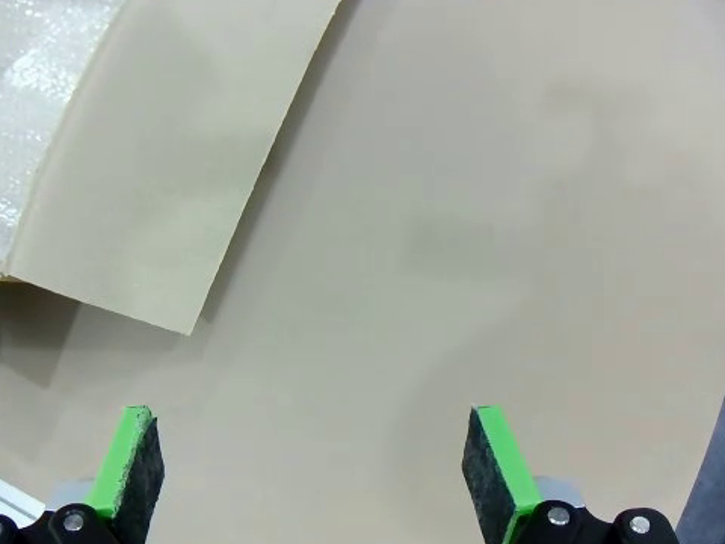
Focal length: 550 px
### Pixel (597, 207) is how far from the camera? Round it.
Estimated at 37 centimeters.

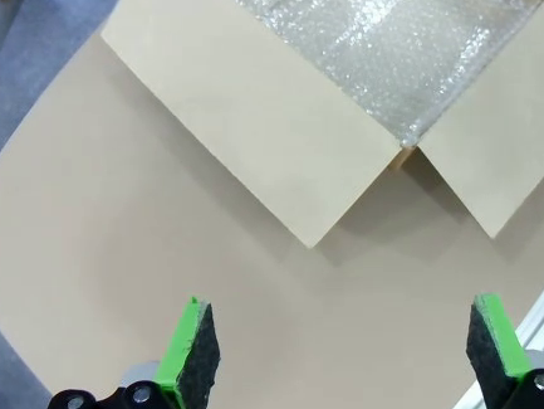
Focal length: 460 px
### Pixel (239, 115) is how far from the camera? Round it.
Estimated at 41 centimeters.

